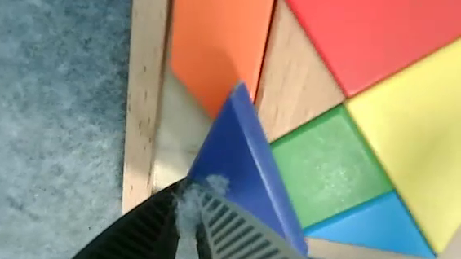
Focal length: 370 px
[INFO] the green square width (cm): 2.7
[INFO] the green square depth from viewpoint (cm): 11.4
